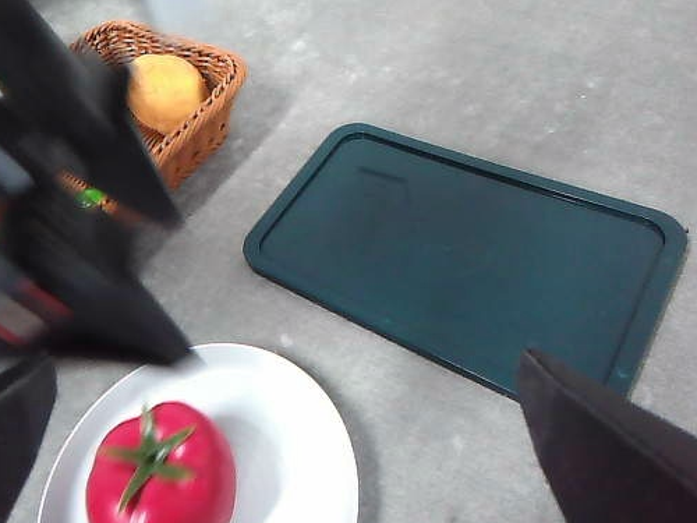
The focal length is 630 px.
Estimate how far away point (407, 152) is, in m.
0.496
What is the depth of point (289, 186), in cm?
49.6
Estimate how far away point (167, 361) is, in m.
0.239
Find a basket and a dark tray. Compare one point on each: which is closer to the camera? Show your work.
Basket: pixel (212, 117), depth ≈ 49.0 cm
Dark tray: pixel (470, 257), depth ≈ 42.5 cm
Comparison: 42.5 < 49.0
Closer: dark tray
